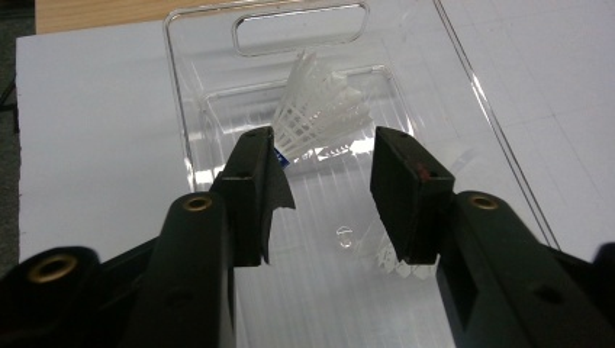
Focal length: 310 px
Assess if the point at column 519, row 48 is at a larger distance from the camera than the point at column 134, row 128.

Yes

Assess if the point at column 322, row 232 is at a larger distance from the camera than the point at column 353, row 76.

No

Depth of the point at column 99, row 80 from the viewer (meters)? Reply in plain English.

In camera coordinates, the point at column 99, row 80 has a depth of 0.230 m.

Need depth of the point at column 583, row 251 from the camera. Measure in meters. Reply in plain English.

Measured from the camera, the point at column 583, row 251 is 0.224 m away.

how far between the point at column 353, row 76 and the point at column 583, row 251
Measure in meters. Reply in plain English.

The 3D distance between the point at column 353, row 76 and the point at column 583, row 251 comes to 0.214 m.

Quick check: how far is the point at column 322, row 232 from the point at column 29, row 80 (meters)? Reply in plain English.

The distance from the point at column 322, row 232 to the point at column 29, row 80 is 0.238 m.

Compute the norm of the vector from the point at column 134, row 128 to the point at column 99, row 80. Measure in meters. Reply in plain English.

The point at column 99, row 80 lies at a distance from the point at column 134, row 128 of about 0.050 m.

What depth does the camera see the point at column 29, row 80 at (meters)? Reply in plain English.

Seen from the camera, the point at column 29, row 80 lies at a depth of 0.225 m.

